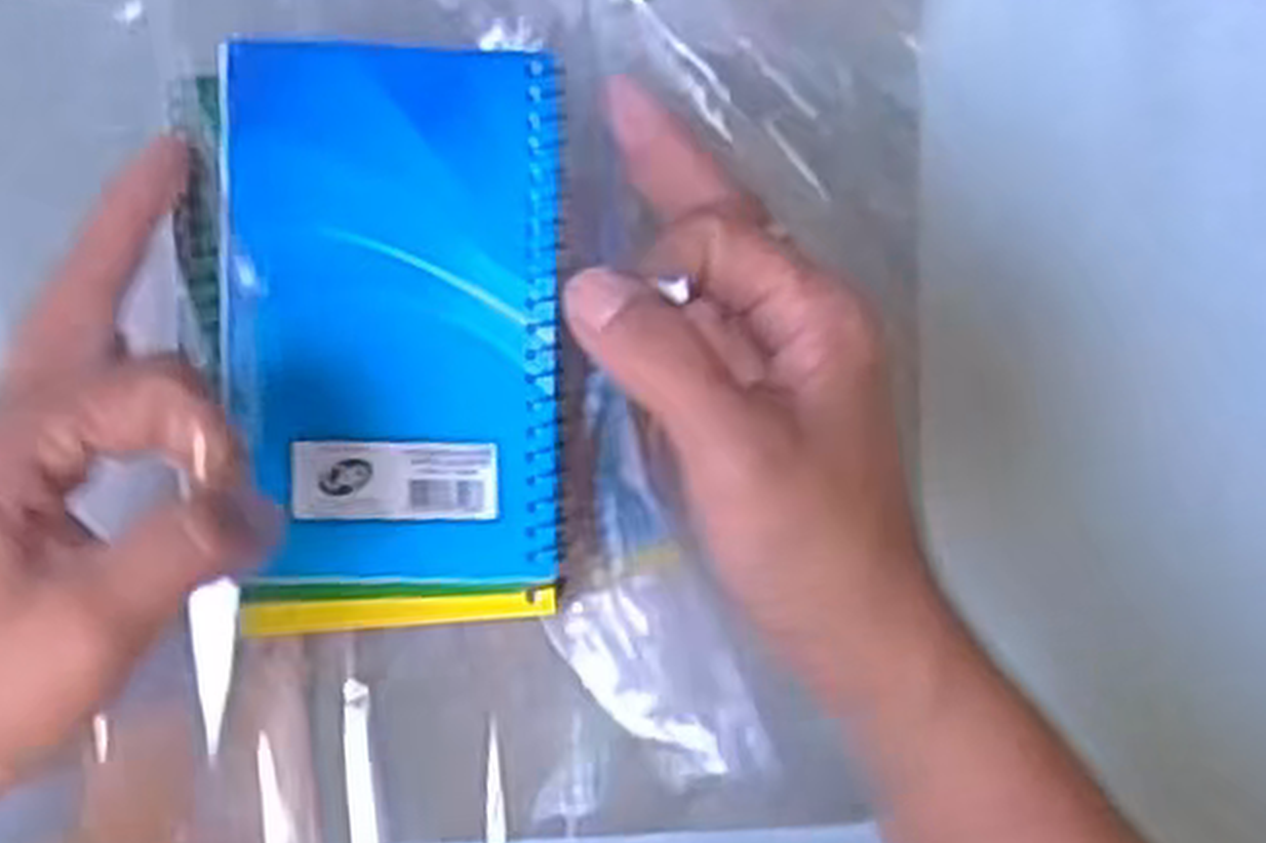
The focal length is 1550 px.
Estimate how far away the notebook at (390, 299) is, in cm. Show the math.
Endpoints: (390, 44), (390, 619)
Actual size ≈ 14.2 cm
Size in the image = 619 - 44 = 575 px
Distance from the camera = focal length * actual size / size in the image = 1550 * 14.2 / 575 = 38.3 cm
